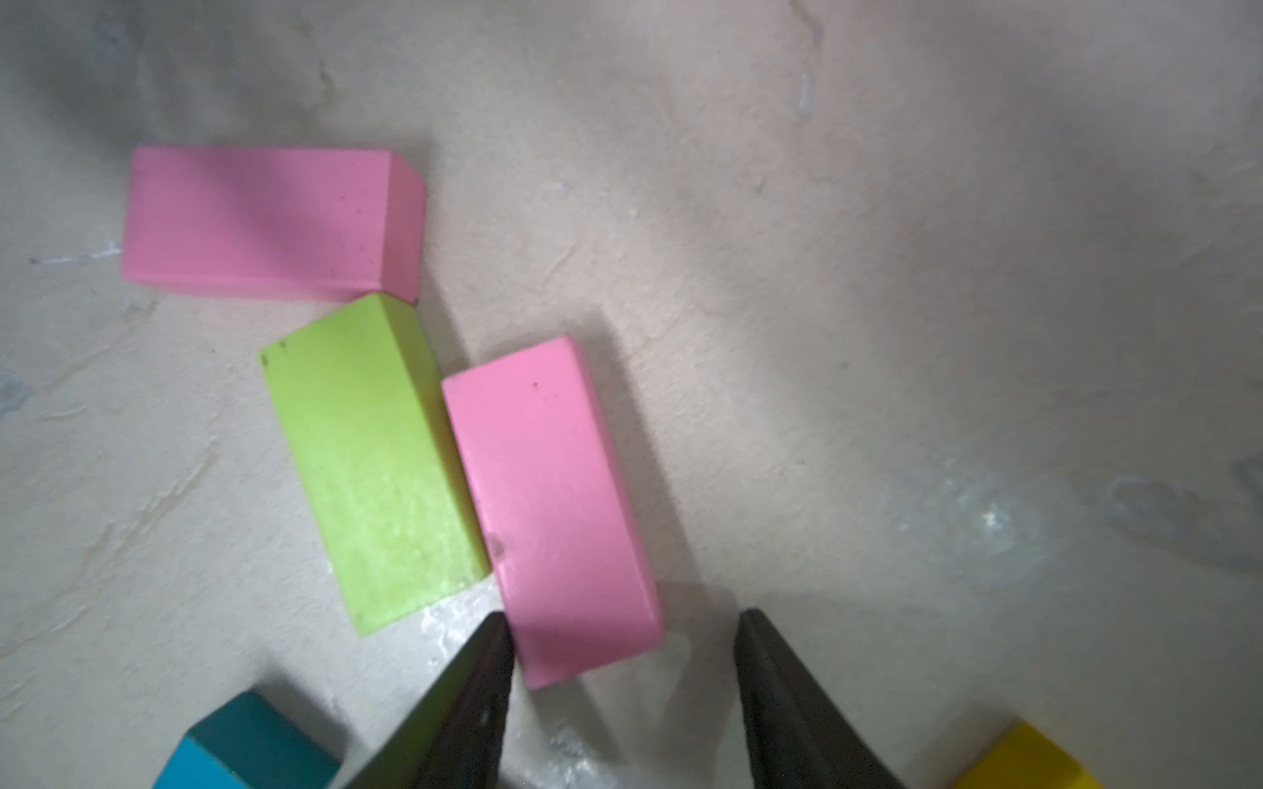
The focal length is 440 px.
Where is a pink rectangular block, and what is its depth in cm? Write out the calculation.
Position in the image: (528, 423)
Opposite edges: (483, 532), (624, 490)
Size in pixels = sqrt((624 - 483)**2 + (532 - 490)**2) = 147 px
True size ~ 3.0 cm
Distance from the camera = focal length * true size / size in pixels = 440 * 3.0 / 147 = 9.0 cm
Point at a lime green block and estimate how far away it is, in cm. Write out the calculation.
Position in the image: (352, 373)
Opposite edges: (331, 315), (433, 601)
Size in pixels = sqrt((433 - 331)**2 + (601 - 315)**2) = 304 px
True size ~ 6.0 cm
Distance from the camera = focal length * true size / size in pixels = 440 * 6.0 / 304 = 8.7 cm
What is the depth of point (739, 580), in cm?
10.0
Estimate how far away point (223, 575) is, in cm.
10.7
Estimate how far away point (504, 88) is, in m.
0.110
